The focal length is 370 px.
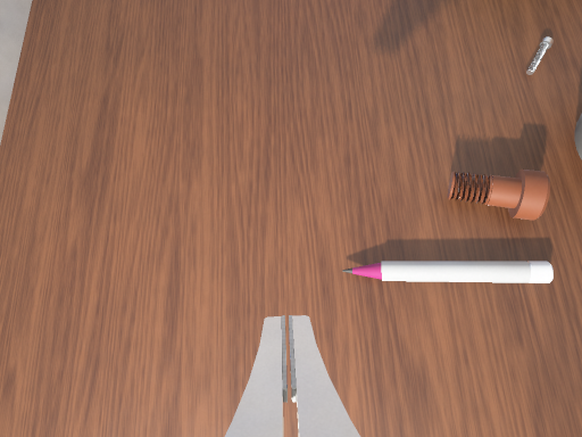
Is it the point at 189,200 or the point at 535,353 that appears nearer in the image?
the point at 535,353

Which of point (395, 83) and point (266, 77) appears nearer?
point (395, 83)

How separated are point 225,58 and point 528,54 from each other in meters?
0.201

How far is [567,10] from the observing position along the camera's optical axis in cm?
22.3

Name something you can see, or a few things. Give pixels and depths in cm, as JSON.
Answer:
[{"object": "bolt", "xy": [505, 191], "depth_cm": 18.1}, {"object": "pen", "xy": [459, 271], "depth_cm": 18.4}]

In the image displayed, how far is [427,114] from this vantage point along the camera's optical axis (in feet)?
0.736

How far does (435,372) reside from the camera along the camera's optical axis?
0.183m

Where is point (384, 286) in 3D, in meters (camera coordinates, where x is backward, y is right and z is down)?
(-0.201, 0.051, 0.037)

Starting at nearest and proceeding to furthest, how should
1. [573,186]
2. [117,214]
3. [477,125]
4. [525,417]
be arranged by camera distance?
[525,417] → [573,186] → [477,125] → [117,214]

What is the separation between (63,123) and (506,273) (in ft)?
1.081

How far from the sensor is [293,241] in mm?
220

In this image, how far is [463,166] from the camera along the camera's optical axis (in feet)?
0.688

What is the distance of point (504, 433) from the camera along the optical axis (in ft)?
0.554

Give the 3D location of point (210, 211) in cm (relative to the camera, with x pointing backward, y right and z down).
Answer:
(-24.0, -5.3, -0.5)

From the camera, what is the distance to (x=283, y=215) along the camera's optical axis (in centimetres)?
22.7

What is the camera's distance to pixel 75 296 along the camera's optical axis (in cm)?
24.5

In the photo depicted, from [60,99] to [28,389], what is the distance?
0.727 ft

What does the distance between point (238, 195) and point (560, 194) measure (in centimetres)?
18.3
